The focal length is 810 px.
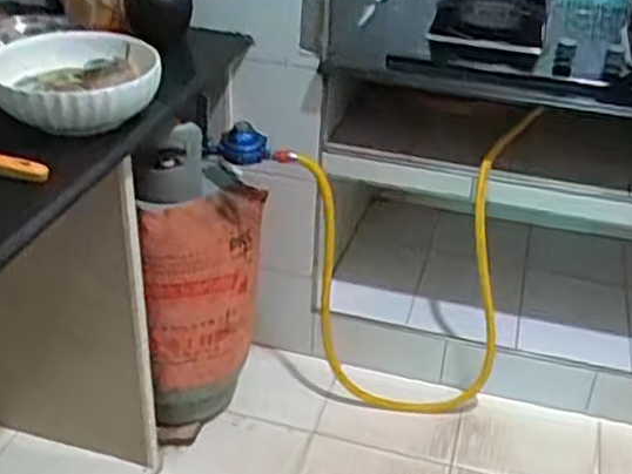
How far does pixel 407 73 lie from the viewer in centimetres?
154.5

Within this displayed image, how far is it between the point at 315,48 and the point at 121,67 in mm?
430

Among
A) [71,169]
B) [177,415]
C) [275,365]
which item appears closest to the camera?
[71,169]

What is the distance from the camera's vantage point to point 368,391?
5.866 ft

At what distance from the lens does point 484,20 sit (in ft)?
5.40

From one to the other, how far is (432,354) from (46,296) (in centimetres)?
83.0

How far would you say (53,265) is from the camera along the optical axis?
4.739ft

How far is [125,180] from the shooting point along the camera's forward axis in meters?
1.32

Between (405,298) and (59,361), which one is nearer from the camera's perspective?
(59,361)

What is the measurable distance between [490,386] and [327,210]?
0.53 meters

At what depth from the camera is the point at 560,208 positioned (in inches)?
61.60

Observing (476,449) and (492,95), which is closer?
(492,95)

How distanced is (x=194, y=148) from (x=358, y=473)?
723 mm

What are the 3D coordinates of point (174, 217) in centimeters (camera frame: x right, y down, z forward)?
(-24.5, -3.4, 141.5)

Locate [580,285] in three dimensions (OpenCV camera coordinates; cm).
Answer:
(68.8, 12.7, 209.8)

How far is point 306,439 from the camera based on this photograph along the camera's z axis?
1.71 m

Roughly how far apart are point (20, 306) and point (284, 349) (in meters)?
0.61

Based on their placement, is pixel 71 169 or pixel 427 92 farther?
pixel 427 92

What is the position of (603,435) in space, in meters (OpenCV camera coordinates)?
(0.605, 0.419, 1.703)

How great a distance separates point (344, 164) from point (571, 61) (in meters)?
0.48

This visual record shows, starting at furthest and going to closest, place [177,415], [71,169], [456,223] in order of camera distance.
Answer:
[456,223]
[177,415]
[71,169]

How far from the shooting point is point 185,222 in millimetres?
1430

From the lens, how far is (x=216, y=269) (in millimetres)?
1514
